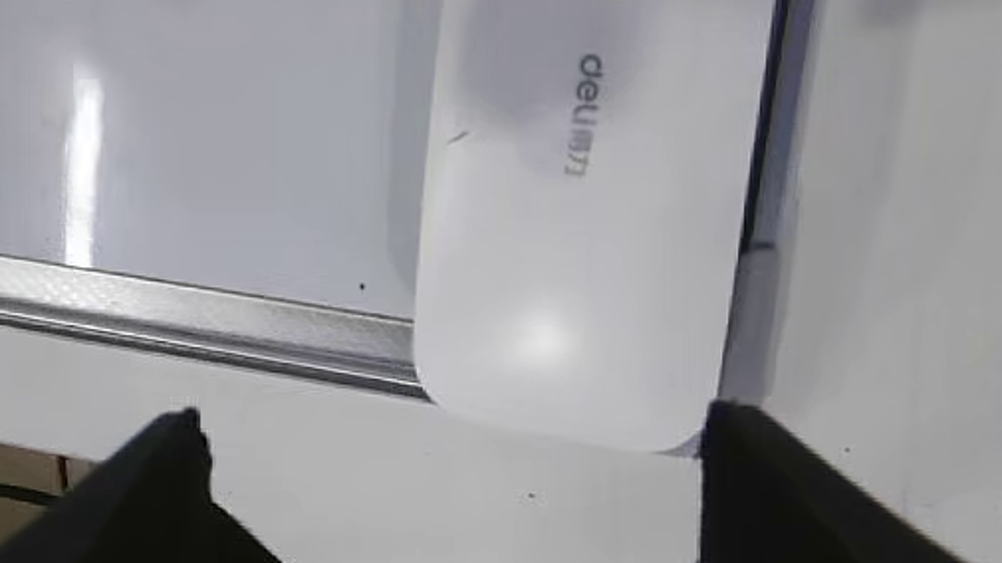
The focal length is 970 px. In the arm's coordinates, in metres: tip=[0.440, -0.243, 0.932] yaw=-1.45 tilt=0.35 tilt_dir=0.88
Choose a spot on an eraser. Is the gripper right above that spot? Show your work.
Eraser: pixel (604, 123)
Going straight down, the gripper lands at: (533, 329)
Error right in the image ≈ 0.013 m
Error up in the image ≈ 0.040 m
Image right, in the arm's axes = (cos(yaw), sin(yaw)) = (cos(-1.45), sin(-1.45)) = (0.121, -0.993)
Image up, in the arm's axes = (-sin(yaw), cos(yaw)) = (0.993, 0.121)
Move = error right · image right + error up · image up = 0.013 · (0.121, -0.993) + 0.040 · (0.993, 0.121) = (0.041, -0.008) m
Target = tip + move = (0.440, -0.243) + (0.041, -0.008) = (0.481, -0.251) m
Distance to move = √(0.041² + (-0.008)²) = 0.042 m
Lined up (within 0.02 m)? 0.042 ≥ 0.02, so no
